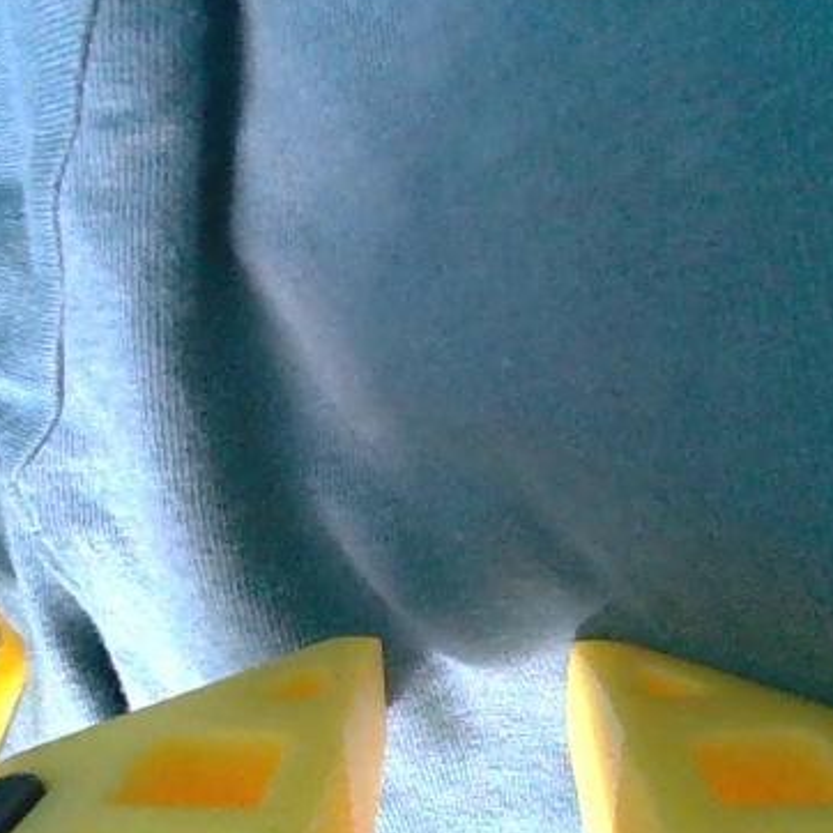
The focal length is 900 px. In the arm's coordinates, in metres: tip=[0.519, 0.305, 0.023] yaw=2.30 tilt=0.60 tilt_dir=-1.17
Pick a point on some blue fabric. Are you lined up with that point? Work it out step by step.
Blue fabric: pixel (482, 228)
Spot straight below the gripper: (486, 677)
Error right in the image ≈ 0.000 m
Error up in the image ≈ 0.046 m
Image right, in the arm's axes = (cos(yaw), sin(yaw)) = (cos(2.30), sin(2.30)) = (-0.666, 0.746)
Image up, in the arm's axes = (-sin(yaw), cos(yaw)) = (-0.746, -0.666)
Move = error right · image right + error up · image up = 0.000 · (-0.666, 0.746) + 0.046 · (-0.746, -0.666) = (-0.034, -0.031) m
New position = tip + move = (0.519, 0.305) + (-0.034, -0.031) = (0.485, 0.274) m
Length of the move = √((-0.034)² + (-0.031)²) = 0.046 m
Lined up (within 0.02 m)? 0.046 ≥ 0.02, so no
